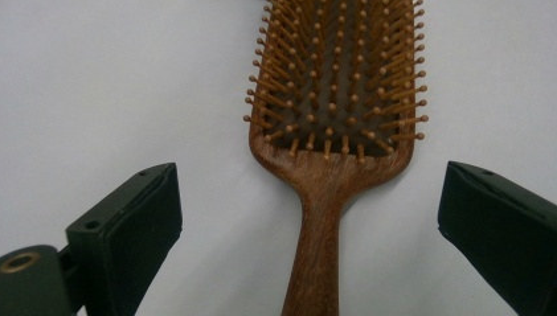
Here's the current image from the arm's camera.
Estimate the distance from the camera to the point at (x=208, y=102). approx. 17.3 centimeters
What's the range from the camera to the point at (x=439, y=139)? approx. 15.0 centimeters
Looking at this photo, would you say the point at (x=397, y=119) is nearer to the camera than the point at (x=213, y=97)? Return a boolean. true
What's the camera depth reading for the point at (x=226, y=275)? approx. 13.9 centimeters
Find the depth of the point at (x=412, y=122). approx. 13.0 centimeters
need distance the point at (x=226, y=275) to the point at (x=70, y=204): approx. 10.0 centimeters
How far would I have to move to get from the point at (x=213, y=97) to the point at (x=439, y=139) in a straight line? approx. 12.9 centimeters
